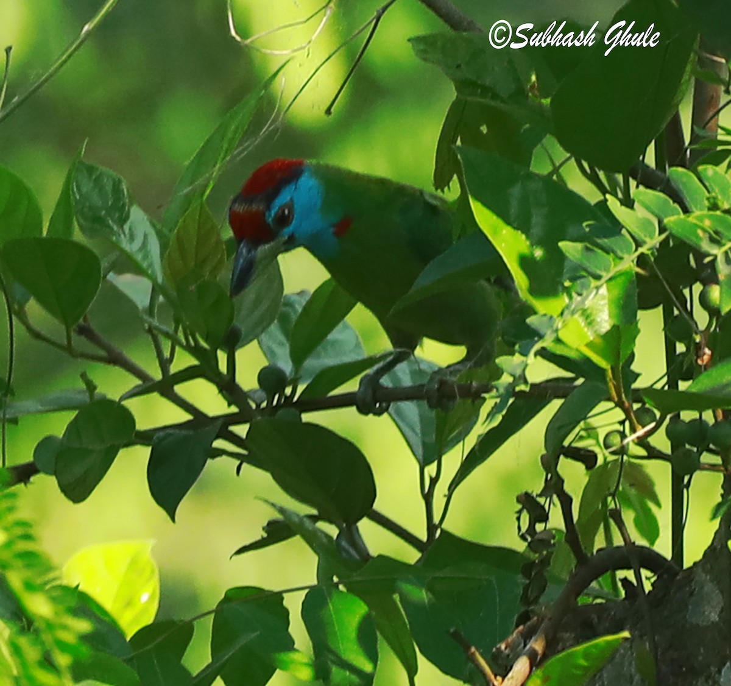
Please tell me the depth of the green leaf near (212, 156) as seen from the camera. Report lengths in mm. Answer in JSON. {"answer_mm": 488}
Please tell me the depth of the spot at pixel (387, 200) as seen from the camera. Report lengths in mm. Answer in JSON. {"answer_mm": 700}
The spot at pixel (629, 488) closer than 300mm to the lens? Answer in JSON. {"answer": false}
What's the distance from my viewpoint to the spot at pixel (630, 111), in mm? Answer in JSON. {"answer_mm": 420}
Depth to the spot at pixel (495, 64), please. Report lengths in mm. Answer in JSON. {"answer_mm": 460}
